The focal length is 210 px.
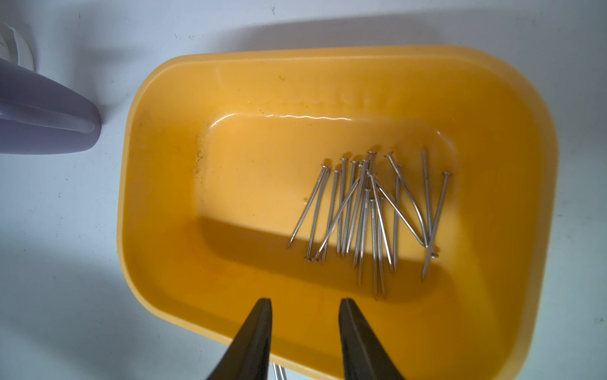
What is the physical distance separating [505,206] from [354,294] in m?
0.111

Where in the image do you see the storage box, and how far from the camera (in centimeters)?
[230, 165], 19.8 centimeters

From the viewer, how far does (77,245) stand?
0.258m

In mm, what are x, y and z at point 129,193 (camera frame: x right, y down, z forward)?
(-125, 4, 152)

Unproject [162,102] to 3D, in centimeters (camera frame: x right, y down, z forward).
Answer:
(-10.4, -5.8, 15.6)

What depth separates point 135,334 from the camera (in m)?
0.234

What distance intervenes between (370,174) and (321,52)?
0.282ft

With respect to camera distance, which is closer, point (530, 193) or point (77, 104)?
point (530, 193)

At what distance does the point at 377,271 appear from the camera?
165 mm

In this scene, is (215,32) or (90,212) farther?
(90,212)

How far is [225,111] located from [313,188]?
0.348 feet

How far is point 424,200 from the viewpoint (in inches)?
6.13

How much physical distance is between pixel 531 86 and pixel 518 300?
8.8 centimetres

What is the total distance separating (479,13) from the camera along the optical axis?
0.491 ft

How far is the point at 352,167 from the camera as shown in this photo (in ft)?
0.549

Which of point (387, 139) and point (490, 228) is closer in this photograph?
point (490, 228)

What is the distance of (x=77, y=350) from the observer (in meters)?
0.259

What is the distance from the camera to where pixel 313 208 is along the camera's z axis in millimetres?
178
